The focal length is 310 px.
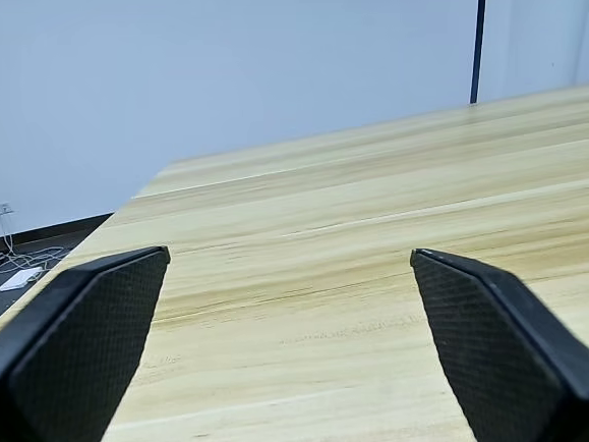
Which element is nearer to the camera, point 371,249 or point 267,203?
point 371,249

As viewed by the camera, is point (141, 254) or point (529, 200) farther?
point (529, 200)

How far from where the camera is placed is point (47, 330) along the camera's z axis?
5.2 centimetres

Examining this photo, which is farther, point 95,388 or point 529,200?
point 529,200

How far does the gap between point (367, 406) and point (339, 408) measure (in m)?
0.016

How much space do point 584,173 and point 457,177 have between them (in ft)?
0.445

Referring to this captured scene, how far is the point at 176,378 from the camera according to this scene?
0.205m

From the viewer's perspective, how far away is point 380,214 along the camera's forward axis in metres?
0.366

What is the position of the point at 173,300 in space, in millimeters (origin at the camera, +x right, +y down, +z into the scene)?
(-113, 75, 285)

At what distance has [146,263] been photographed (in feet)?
0.285

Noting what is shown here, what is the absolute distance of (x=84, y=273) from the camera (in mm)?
67

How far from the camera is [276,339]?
0.221 meters

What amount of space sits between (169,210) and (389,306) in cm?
40.0

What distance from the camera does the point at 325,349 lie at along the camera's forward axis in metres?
0.206

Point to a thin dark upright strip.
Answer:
(478, 41)

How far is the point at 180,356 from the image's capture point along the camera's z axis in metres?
0.222

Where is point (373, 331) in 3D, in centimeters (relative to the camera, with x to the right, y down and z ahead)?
(5.6, 7.8, 21.3)

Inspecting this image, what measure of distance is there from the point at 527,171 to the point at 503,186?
59 millimetres

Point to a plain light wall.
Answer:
(226, 71)
